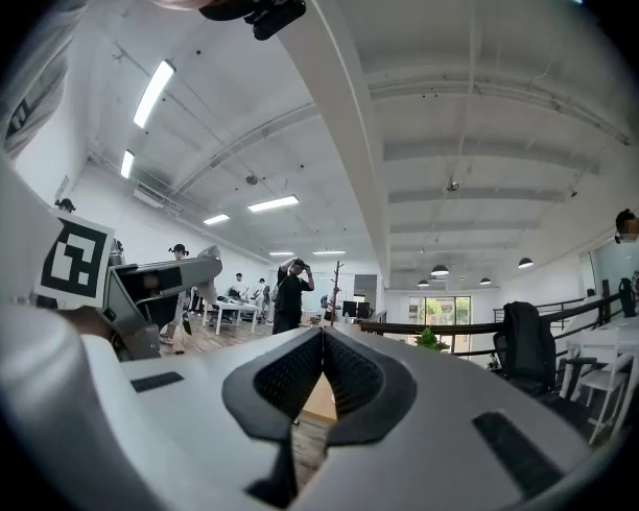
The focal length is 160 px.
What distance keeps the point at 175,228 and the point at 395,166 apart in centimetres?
705.8

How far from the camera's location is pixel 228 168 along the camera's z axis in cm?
313.1

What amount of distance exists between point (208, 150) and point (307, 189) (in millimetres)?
2392

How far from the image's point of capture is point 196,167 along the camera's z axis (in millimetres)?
2791

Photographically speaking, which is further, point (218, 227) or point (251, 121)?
point (218, 227)

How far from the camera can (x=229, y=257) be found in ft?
20.482

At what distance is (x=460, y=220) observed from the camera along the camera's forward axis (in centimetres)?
385.4

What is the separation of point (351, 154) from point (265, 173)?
2.990 metres

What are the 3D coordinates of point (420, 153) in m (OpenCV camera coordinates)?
(1.742, -1.751, 2.147)

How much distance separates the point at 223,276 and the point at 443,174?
7.877 meters

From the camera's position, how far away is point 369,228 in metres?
2.072

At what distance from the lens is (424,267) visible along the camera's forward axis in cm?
661.9

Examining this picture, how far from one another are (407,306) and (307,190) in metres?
6.413

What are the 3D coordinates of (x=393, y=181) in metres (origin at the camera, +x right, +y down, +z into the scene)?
(1.652, -1.647, 3.142)

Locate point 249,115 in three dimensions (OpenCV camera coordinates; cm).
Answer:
(-105.8, -208.1, 174.8)

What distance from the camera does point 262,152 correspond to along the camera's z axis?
106.48 inches

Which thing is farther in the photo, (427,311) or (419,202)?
(427,311)

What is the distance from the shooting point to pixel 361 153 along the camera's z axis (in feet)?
3.257

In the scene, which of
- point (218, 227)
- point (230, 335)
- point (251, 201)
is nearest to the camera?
point (230, 335)

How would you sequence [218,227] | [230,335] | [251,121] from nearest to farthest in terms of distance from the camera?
[251,121]
[230,335]
[218,227]

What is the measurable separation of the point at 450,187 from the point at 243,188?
462.7 centimetres

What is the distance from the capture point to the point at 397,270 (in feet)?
23.524

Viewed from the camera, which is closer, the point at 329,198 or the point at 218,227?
the point at 329,198
